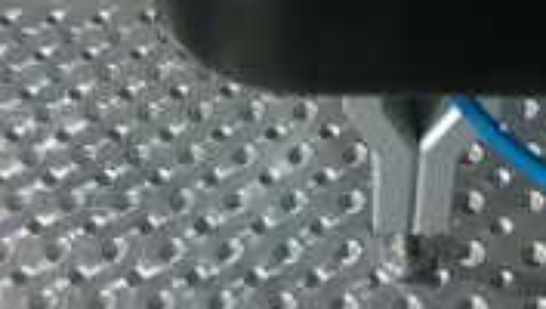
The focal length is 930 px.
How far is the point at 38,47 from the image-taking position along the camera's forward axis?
15.30 inches

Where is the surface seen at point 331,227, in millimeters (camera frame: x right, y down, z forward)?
(20, 25, 316)

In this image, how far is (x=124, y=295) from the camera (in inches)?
12.29

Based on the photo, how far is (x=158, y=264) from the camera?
1.040 feet

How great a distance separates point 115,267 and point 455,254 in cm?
11.4

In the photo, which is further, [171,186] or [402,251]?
[171,186]

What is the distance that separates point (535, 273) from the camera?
291 mm

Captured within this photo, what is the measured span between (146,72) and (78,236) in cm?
7.5

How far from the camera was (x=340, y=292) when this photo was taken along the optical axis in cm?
29.9

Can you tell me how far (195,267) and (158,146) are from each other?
5.5 cm

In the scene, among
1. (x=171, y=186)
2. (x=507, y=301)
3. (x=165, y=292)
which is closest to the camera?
(x=507, y=301)

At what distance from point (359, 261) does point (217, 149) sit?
0.233 feet

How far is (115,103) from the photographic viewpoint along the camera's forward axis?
364mm

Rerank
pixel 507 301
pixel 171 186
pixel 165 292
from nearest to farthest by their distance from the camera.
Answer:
pixel 507 301 < pixel 165 292 < pixel 171 186

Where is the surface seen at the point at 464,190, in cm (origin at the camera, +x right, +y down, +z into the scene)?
(6.5, 1.2, 31.3)

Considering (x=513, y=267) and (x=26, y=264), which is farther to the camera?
(x=26, y=264)

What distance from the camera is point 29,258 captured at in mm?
328

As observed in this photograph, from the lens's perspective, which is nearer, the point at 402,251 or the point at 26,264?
the point at 402,251

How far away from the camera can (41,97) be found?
0.371m

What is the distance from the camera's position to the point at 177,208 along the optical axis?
333 mm

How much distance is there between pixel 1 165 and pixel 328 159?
0.122m

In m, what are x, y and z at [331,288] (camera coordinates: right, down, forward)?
(0.019, 0.043, 0.301)

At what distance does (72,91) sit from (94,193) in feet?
0.171
